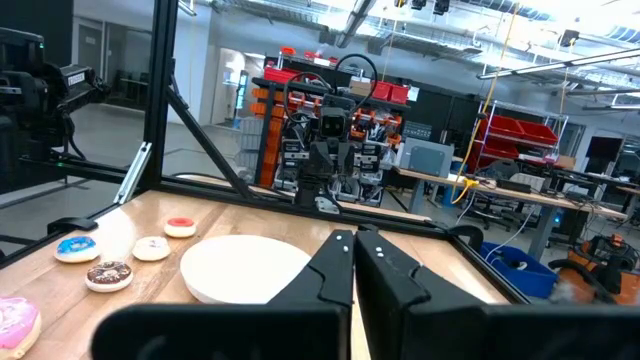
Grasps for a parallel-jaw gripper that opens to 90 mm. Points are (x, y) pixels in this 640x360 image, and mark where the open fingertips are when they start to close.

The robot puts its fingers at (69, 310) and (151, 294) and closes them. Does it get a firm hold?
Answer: No

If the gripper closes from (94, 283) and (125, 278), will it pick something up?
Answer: No

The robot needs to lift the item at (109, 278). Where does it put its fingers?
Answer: [[75, 284], [141, 277]]

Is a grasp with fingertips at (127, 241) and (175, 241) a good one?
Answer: No

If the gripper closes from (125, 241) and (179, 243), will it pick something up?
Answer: No

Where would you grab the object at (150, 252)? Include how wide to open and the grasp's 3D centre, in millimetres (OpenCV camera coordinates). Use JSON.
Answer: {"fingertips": [[124, 252], [175, 250]], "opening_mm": 67, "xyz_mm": [-249, 103, 474]}

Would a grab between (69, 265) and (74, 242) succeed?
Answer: Yes

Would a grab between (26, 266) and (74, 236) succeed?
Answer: No

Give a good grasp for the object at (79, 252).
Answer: [[45, 255], [107, 249]]

